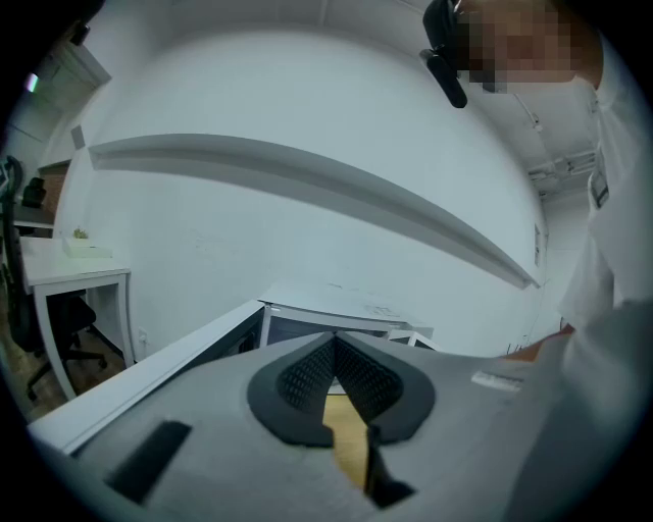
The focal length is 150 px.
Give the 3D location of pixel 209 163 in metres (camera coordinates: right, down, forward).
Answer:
(-0.641, -0.522, 0.626)

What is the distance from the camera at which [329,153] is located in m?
0.566

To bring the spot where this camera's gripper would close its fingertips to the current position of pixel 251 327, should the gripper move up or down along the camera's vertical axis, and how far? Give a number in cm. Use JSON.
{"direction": "down", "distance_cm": 5.9}

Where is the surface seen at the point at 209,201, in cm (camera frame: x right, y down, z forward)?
(-59.8, -29.6, 63.4)

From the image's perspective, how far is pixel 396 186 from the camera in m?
0.633

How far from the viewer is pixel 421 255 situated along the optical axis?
836mm

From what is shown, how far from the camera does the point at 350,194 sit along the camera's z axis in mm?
756

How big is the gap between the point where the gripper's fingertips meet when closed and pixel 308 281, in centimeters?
62.0

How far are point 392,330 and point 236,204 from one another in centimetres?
81.6

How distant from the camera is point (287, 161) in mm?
665

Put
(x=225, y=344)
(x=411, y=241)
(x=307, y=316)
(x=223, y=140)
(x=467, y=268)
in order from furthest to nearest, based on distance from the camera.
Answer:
(x=467, y=268) > (x=411, y=241) > (x=223, y=140) > (x=307, y=316) > (x=225, y=344)

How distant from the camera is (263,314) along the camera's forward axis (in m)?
0.278

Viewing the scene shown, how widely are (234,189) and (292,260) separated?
46.8cm

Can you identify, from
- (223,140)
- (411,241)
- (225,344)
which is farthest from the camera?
(411,241)

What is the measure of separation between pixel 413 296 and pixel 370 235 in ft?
1.469

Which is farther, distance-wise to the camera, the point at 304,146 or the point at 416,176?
the point at 416,176

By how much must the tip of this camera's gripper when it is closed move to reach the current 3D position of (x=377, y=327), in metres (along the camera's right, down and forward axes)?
(0.108, 0.110, 0.234)

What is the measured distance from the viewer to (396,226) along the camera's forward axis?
80.3cm

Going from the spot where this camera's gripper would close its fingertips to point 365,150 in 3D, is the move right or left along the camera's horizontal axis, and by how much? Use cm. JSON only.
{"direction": "right", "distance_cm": 15.8}

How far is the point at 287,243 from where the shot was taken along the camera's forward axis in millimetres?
703

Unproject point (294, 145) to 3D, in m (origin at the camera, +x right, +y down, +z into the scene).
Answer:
(-0.141, -0.474, 0.540)

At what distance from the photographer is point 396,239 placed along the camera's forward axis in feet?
2.635

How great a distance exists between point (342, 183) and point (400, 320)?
2.257ft

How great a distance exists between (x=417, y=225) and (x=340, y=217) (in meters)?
0.480

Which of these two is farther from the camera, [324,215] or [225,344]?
[324,215]

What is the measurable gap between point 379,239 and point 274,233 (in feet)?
1.721
